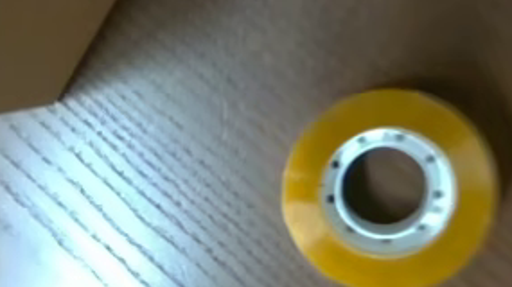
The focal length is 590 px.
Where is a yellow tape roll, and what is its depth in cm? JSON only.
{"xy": [387, 259], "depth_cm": 16.1}
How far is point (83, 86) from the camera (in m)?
0.186
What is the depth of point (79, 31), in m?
0.168
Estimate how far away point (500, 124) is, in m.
0.164
